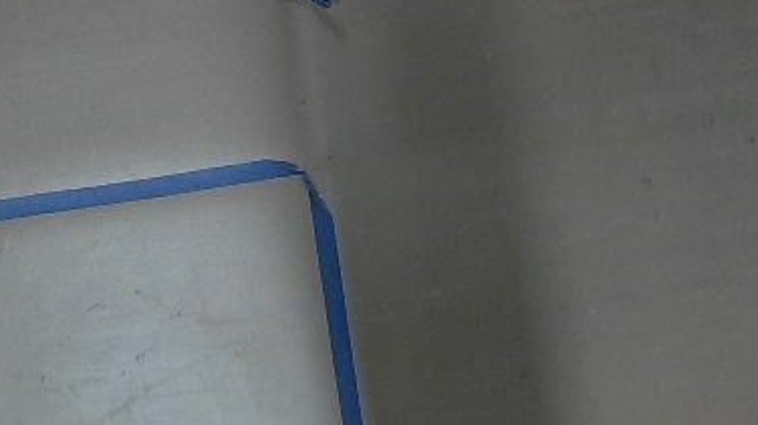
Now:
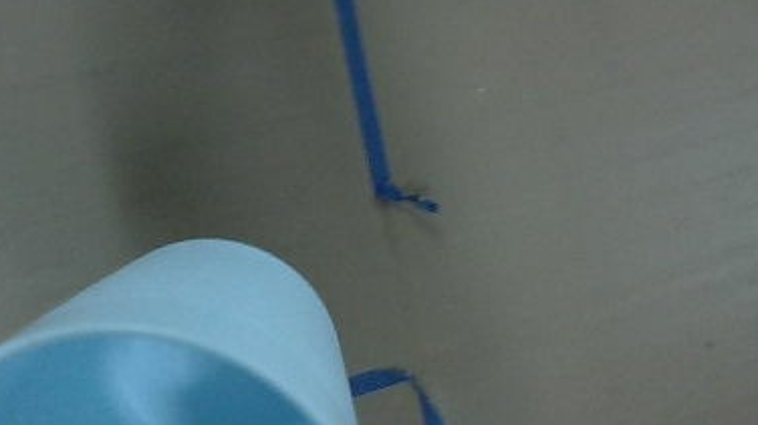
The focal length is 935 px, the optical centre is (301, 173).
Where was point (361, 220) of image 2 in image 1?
[259, 13]
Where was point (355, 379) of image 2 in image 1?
[240, 167]
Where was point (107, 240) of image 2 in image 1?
[7, 13]
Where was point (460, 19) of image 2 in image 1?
out of view
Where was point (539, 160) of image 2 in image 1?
out of view
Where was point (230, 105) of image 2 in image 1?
out of view
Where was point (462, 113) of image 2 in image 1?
out of view
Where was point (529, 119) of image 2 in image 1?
out of view
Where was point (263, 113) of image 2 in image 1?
out of view
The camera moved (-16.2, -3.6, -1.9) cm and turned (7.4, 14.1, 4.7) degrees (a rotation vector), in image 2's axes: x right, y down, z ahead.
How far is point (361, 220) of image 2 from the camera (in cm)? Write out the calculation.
Match in image 1: (259, 13)
Lens distortion: small
Without the rotation = (259, 13) rotated by (-7.4, -14.1, -4.7) degrees = (15, 145)
Shift in x = 15 - 361 = -346 px
Pixels from centre = 15 - 301 = -286 px
Depth = (focal length × move right - pixels from centre × move ahead) / shift = (935 × (-16.2) - (-286) × (-1.9)) / (-346) = (-15147 - 543.4) / (-346) = -15690.4 / (-346) = 45.3 cm
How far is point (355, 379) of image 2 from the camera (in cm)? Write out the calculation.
Match in image 1: (240, 167)
Lens distortion: small
Without the rotation = (240, 167) rotated by (-7.4, -14.1, -4.7) degrees = (3, 307)
Shift in x = 3 - 355 = -352 px
Pixels from centre = 3 - 301 = -298 px
Depth = (focal length × move right - pixels from centre × move ahead) / shift = (935 × (-16.2) - (-298) × (-1.9)) / (-352) = (-15147 - 566.2) / (-352) = -15713.2 / (-352) = 44.6 cm
